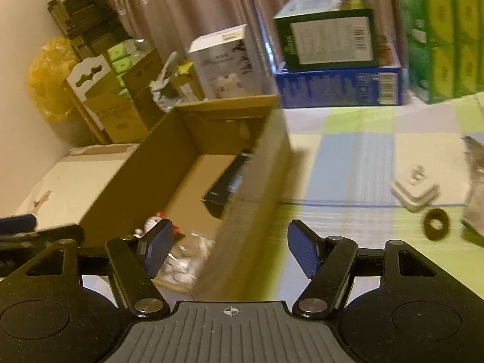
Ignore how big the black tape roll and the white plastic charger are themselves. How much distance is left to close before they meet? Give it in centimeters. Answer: 1.3
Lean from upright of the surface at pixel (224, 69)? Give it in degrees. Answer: 0
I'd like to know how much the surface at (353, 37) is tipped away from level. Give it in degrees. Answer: 89
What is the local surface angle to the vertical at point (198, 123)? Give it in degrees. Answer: 0
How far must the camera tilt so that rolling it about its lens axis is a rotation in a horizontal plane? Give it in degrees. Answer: 48
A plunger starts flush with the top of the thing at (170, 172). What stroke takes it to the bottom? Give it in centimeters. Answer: 12.2
